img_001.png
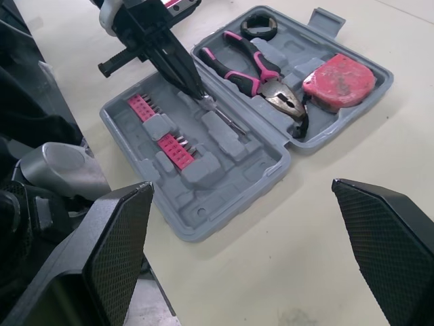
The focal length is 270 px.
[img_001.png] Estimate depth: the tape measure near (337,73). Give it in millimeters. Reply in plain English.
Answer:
The tape measure near (337,73) sits 263 millimetres from the camera.
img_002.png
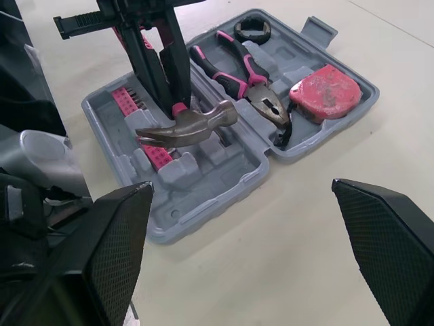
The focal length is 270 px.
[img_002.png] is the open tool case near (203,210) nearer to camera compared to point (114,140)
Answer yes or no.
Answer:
yes
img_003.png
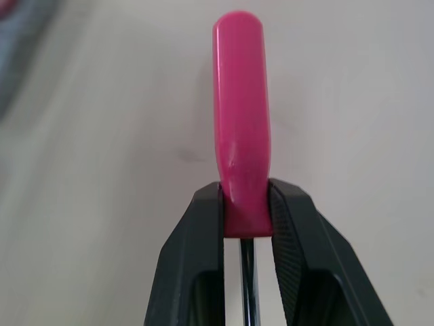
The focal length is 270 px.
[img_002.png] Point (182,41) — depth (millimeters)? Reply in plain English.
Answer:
The distance from the camera to point (182,41) is 192 millimetres.
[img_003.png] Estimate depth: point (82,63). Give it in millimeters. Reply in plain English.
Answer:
The depth of point (82,63) is 166 millimetres.
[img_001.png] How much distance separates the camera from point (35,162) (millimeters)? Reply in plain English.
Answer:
The photo places point (35,162) at a depth of 389 millimetres.
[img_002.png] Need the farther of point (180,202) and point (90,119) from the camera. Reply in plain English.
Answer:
Seen from the camera, of point (180,202) and point (90,119) the further one is point (90,119).
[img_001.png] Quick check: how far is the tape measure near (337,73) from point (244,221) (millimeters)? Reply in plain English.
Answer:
Between the tape measure near (337,73) and point (244,221), the distance is 171 millimetres.
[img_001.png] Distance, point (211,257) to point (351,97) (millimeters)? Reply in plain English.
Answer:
Going straight from point (211,257) to point (351,97) covers 188 millimetres.
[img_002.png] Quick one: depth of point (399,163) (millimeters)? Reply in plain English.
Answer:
The camera sees point (399,163) at a depth of 235 millimetres.
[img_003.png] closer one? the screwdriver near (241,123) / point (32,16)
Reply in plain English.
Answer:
In the depth comparison of the screwdriver near (241,123) and point (32,16), the closer one is the screwdriver near (241,123).
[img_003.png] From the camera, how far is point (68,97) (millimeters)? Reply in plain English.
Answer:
The estimated depth of point (68,97) from the camera is 164 millimetres.
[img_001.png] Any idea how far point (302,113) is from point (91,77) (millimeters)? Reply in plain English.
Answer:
Point (302,113) and point (91,77) are 295 millimetres apart.
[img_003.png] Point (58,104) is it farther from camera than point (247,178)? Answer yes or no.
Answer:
yes
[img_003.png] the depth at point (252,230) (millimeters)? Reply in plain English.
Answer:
Point (252,230) sits 84 millimetres from the camera.
